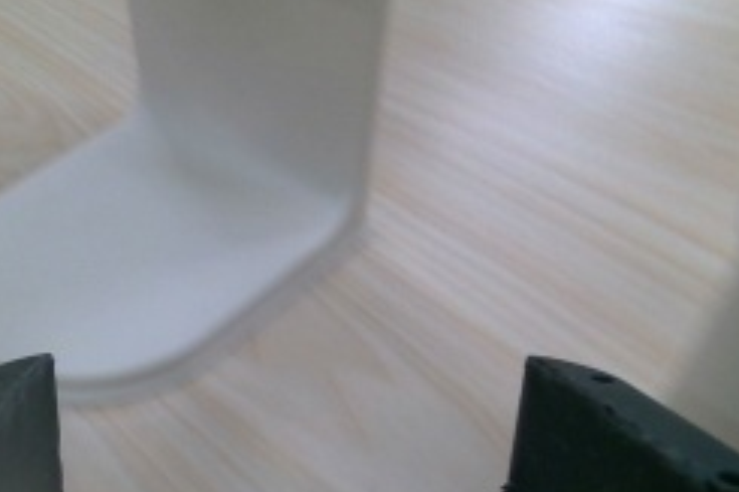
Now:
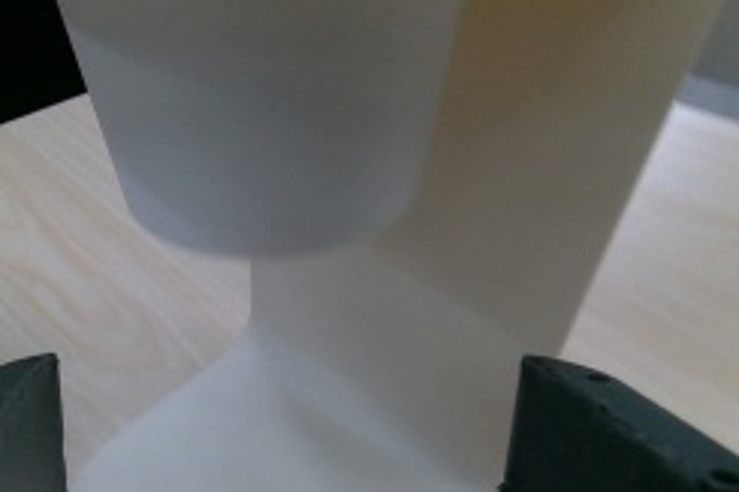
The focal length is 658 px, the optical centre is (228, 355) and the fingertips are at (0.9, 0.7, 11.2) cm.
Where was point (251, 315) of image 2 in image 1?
[138, 82]
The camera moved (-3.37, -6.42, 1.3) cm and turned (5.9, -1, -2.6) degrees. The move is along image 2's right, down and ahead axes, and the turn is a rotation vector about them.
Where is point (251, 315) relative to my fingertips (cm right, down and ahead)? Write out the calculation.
In image 1: (138, 82)
Lens distortion: small
Corrected for the turn = (138, 82) rotated by (-5.9, 1, 2.6) degrees = (163, 156)
Disparity in y = 156 - 315 = -159 px
Pixels from centre = 156 - 355 = -199 px
Depth = (focal length * move down - pixels from centre * move ahead) / disparity = (658 * (-6.42) - (-199) * 1.3) / (-159) = (-4224.36 - (-258.7)) / (-159) = -3965.66 / (-159) = 24.9 cm
Right of the camera = (x - centre x) * depth / focal length = (251 - 228) * 24.9 / 658 = 0.9 cm
Down from the camera = (y - centre y) * depth / focal length = (315 - 355) * 24.9 / 658 = -1.5 cm
From the fingertips = (right, down, depth) - fingertips = (0.9, -1.5, 24.9) - (0.9, 0.7, 11.2) = (0.0, -2.2, 13.7) cm
Between the fingers? no
